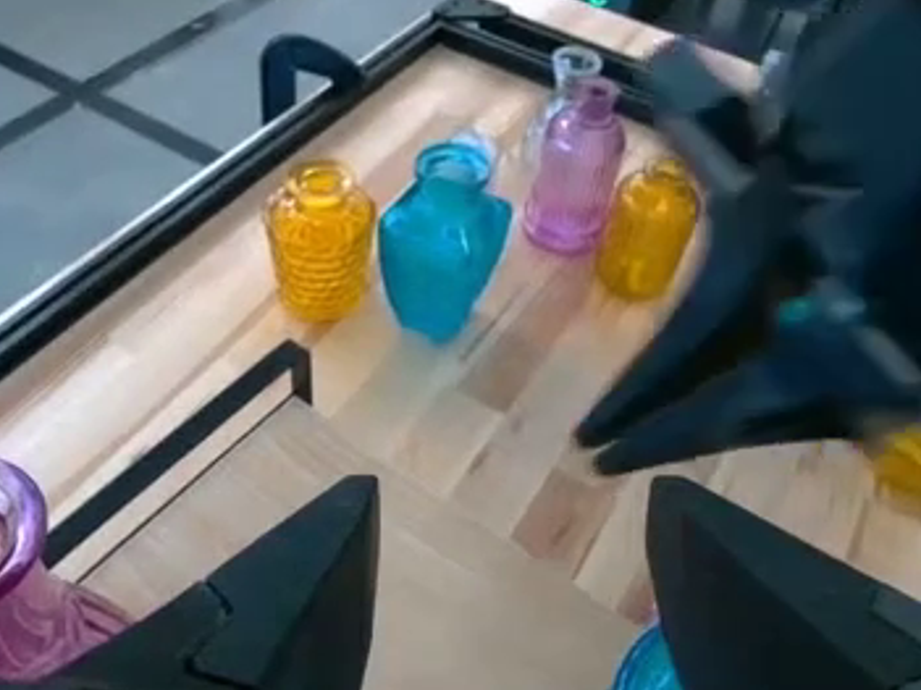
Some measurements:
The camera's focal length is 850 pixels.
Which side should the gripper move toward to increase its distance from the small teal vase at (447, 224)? right
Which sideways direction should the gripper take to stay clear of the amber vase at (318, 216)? right
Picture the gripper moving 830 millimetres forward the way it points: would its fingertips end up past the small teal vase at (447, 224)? yes
